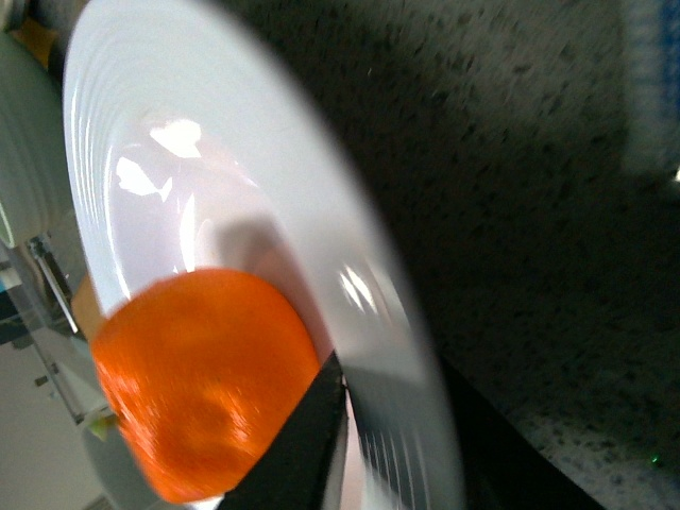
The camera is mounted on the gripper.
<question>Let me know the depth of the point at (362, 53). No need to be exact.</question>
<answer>About 10 centimeters</answer>
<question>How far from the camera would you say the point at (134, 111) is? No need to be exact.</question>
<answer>About 13 centimeters</answer>
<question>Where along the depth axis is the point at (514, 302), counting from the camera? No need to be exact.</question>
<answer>About 9 centimeters</answer>
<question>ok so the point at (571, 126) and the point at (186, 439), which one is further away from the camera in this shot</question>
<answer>The point at (186, 439)</answer>
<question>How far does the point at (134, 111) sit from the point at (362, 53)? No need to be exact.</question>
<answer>About 8 centimeters</answer>
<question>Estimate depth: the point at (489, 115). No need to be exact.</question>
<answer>About 8 centimeters</answer>
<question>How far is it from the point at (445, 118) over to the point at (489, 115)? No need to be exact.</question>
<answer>About 1 centimeter</answer>
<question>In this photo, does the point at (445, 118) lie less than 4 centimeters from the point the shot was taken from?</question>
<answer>Nope</answer>
